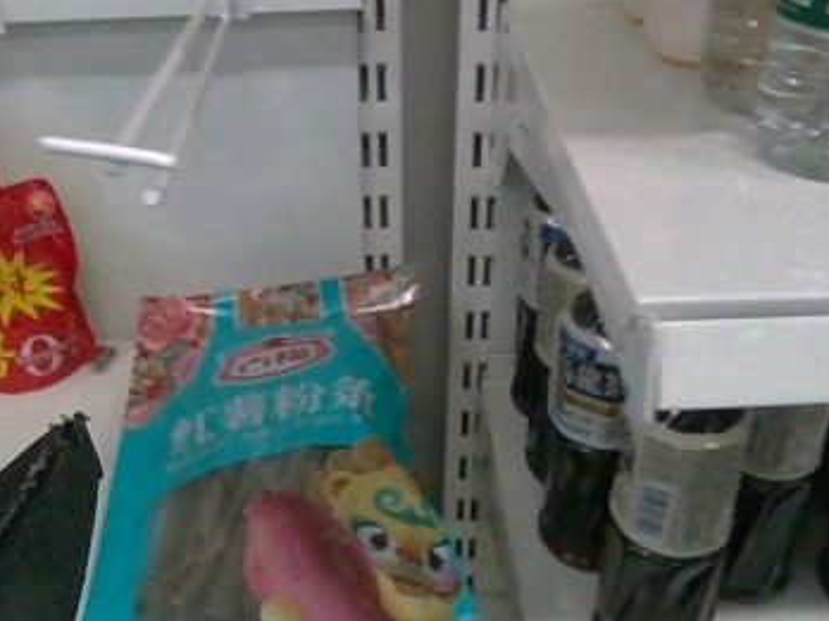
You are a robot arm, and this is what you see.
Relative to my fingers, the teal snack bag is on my left.
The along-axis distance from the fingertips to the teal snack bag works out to 0.234 meters.
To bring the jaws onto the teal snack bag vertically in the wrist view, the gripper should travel 0.298 meters down.
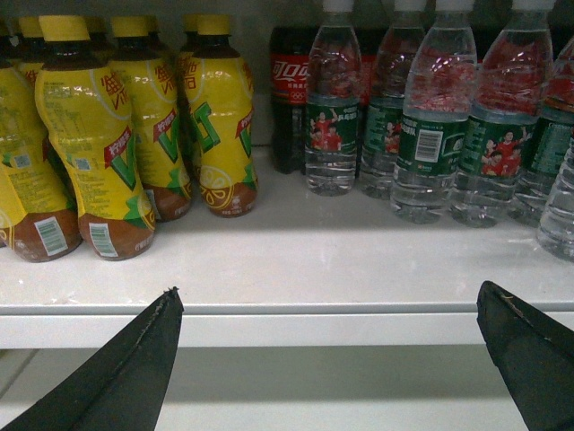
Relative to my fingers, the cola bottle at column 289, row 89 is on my left.
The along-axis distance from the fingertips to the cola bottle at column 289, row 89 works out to 0.401 meters.
